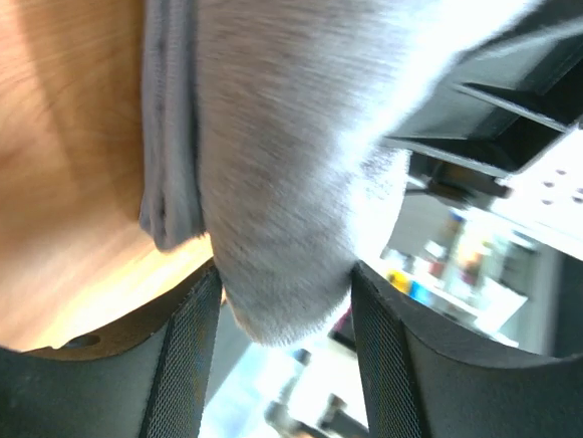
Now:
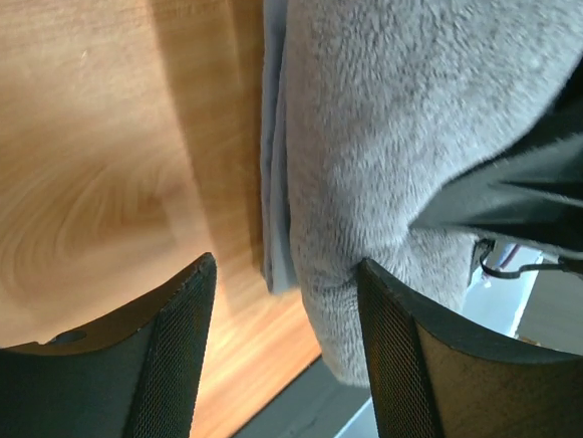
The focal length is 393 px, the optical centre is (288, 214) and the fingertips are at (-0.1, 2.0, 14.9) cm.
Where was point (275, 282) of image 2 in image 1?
[168, 235]
